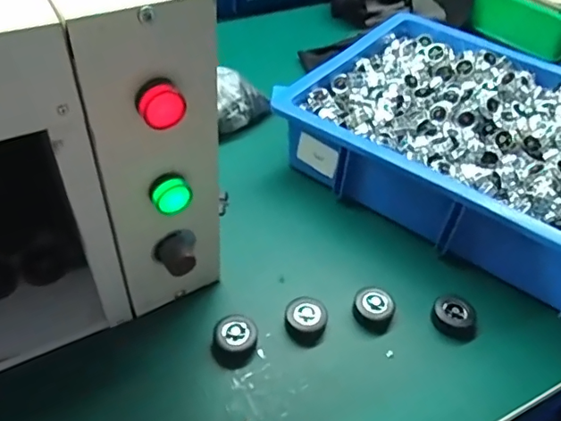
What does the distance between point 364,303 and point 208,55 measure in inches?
10.41

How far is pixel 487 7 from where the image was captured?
32.08 inches

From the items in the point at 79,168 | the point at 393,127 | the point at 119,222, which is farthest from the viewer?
the point at 393,127

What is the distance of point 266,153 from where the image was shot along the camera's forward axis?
61.9 cm

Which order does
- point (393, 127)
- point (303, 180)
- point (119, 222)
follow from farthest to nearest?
1. point (303, 180)
2. point (393, 127)
3. point (119, 222)

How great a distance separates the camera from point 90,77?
0.287 metres

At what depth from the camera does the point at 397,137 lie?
0.526 m

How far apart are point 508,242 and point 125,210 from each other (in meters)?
0.331

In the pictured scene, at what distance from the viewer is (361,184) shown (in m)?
0.535

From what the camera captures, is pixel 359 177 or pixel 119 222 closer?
pixel 119 222

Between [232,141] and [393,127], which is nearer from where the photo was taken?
[393,127]

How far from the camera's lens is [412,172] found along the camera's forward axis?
478 mm

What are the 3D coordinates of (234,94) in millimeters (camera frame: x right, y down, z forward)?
(-56, -143, 627)

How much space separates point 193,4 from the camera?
29.1 centimetres

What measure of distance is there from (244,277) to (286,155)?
7.13 inches

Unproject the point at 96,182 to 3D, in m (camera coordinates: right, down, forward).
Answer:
(-0.122, -0.019, 0.337)

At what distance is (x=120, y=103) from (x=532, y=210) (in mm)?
371

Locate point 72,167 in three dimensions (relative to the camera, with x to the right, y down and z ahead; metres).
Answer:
(-0.130, -0.027, 0.320)

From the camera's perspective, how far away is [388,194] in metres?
0.521

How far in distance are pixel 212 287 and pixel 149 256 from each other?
3.72 inches

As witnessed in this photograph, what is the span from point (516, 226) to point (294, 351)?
220 mm

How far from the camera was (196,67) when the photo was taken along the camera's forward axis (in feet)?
1.045
